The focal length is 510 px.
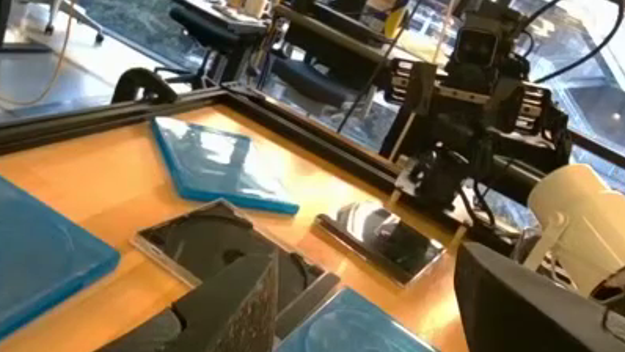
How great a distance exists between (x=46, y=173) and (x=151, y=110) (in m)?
0.217

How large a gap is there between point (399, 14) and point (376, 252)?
2053mm

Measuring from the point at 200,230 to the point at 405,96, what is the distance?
301 millimetres

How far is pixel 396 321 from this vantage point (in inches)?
17.72

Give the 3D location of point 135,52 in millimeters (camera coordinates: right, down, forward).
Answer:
(-1313, -915, 3750)

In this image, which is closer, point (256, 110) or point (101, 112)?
point (101, 112)

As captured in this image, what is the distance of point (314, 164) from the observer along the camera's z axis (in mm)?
753

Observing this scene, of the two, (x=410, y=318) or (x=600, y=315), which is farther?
(x=410, y=318)

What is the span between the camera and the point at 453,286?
1.929ft

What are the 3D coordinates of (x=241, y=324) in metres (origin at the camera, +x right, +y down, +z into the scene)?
(-0.011, 0.022, 0.077)

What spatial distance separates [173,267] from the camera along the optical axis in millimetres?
391

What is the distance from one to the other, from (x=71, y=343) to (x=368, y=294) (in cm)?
27.8

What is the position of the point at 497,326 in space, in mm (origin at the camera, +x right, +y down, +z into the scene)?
(30, 24, 83)

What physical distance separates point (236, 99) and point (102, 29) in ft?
11.206

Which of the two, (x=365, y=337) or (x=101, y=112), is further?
(x=101, y=112)

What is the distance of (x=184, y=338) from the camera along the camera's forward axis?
0.065 metres

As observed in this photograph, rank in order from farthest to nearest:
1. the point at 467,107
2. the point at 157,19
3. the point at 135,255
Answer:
the point at 157,19 > the point at 467,107 > the point at 135,255

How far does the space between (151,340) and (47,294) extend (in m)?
0.285

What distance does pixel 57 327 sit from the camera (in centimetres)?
29.6

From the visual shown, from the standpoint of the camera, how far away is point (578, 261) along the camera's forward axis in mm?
580

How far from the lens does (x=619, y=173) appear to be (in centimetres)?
336.0

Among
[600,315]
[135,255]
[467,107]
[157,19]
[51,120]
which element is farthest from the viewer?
[157,19]

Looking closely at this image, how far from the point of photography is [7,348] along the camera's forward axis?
0.884 feet
